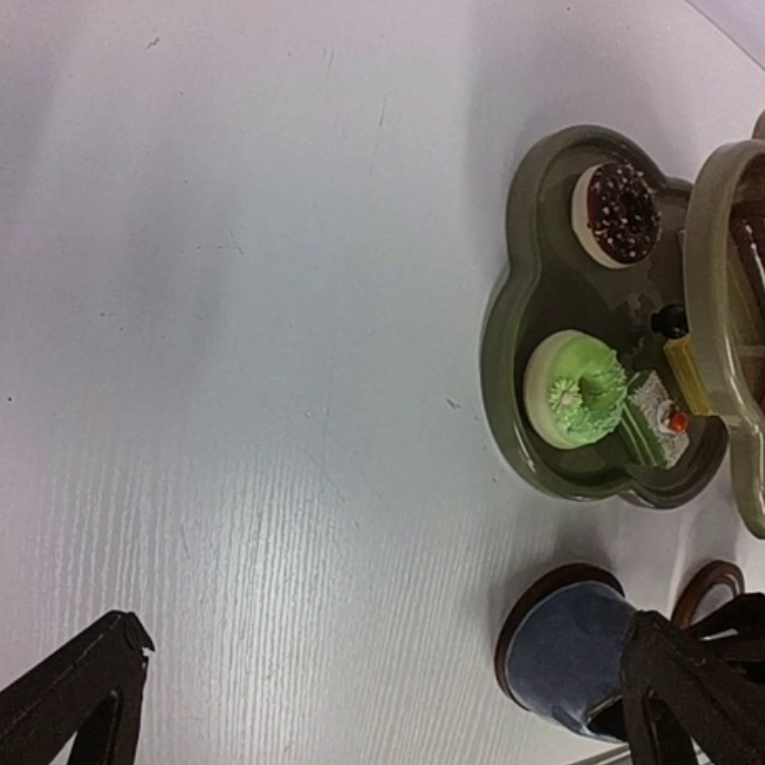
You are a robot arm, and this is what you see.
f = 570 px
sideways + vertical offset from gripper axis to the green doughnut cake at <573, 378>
right by 4.1 in, down by 2.0 in

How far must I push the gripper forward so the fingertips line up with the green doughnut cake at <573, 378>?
about 8.2 in

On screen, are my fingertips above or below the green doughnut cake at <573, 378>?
below

